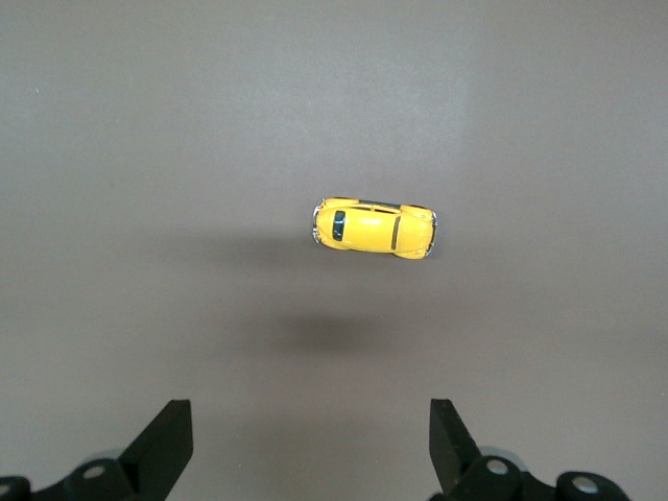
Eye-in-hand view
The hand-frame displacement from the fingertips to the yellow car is 0.018 metres to the right, 0.073 metres up and 0.191 metres forward.
